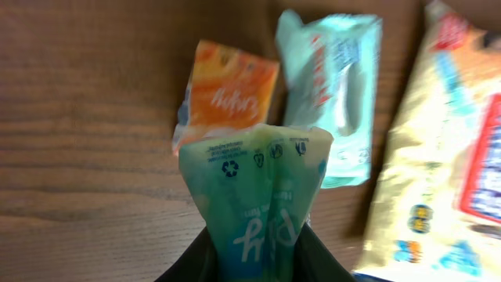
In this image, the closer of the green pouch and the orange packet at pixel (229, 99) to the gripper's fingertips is the green pouch.
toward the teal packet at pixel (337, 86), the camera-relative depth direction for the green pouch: farther
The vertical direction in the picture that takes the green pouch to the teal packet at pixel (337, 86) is up.
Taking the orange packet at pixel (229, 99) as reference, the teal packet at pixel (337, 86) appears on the right side in the photo.
